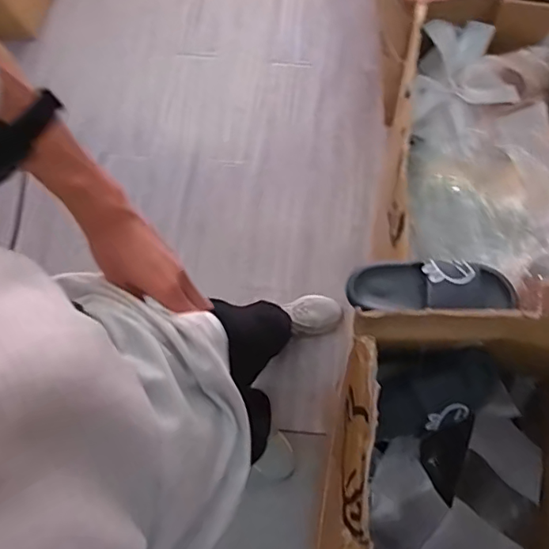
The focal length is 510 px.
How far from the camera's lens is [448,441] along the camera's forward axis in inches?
39.73

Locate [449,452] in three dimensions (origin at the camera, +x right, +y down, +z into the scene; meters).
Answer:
(0.350, 0.351, 1.002)

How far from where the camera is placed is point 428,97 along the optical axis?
1025 mm

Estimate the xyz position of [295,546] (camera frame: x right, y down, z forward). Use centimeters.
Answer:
(6.3, 71.3, 140.1)

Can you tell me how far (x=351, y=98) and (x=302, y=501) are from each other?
49.73 inches

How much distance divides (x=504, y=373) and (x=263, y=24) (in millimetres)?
1432

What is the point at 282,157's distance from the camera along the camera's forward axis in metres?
1.72

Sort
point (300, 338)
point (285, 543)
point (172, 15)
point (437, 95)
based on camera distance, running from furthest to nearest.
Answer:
point (172, 15), point (300, 338), point (285, 543), point (437, 95)

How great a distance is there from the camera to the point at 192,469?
479 mm

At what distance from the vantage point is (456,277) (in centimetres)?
76.6

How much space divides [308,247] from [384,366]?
2.248 feet

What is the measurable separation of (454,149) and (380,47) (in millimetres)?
840

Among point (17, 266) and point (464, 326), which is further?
point (464, 326)

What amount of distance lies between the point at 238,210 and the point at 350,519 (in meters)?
1.19

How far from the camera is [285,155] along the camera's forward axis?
5.625 feet

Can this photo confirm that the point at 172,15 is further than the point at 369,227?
Yes

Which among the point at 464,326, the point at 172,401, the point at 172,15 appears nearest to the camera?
the point at 172,401

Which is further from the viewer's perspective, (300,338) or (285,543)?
(300,338)

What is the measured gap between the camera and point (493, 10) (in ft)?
3.27

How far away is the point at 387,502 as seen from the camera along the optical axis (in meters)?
0.98

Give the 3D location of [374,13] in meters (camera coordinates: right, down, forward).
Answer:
(0.354, -0.924, 1.712)

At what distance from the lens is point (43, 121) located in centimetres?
44.5

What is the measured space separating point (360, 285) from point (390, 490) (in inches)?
16.89
